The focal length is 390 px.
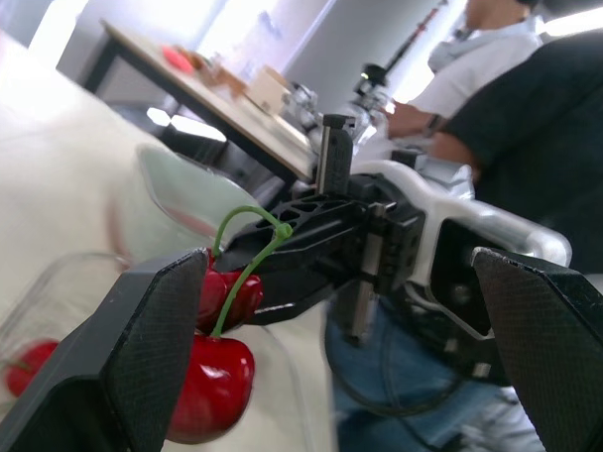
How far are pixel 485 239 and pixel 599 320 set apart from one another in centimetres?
9.6

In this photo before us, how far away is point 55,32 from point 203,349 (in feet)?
4.54

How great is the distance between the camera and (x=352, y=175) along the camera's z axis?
185 millimetres

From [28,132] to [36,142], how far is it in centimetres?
1.9

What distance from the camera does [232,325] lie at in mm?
115

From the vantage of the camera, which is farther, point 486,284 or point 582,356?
point 486,284

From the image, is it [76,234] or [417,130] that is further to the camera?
[417,130]

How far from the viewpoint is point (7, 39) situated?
1.899 ft

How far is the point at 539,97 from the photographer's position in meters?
0.78

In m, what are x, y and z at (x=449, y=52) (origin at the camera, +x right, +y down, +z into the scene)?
(0.417, -0.490, 1.085)

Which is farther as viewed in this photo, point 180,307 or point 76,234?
point 76,234

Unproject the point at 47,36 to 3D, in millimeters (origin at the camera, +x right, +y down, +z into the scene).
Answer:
(-731, -546, 1122)

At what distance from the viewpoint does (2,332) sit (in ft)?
0.71

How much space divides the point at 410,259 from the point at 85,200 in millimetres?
332

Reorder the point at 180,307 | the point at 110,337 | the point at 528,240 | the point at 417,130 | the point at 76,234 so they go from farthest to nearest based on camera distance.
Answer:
the point at 417,130, the point at 76,234, the point at 528,240, the point at 180,307, the point at 110,337

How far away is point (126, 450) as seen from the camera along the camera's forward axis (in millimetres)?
62

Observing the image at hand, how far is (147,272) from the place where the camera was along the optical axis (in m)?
0.07

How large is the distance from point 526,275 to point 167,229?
0.891ft

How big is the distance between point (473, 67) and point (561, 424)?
109.6cm

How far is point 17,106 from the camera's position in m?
0.45

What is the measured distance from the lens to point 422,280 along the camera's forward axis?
181 millimetres

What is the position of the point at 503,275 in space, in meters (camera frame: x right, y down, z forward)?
(0.048, 0.012, 0.091)

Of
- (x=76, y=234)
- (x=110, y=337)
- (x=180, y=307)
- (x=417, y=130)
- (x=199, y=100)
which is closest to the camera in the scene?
(x=110, y=337)
